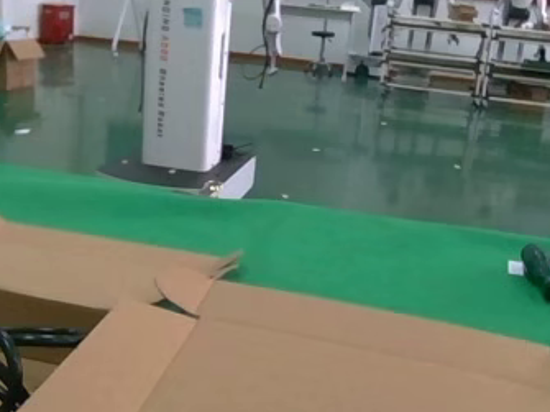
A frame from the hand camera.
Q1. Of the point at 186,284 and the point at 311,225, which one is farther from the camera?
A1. the point at 311,225

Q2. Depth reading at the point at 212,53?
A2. 2489mm

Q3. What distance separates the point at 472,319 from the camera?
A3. 582mm

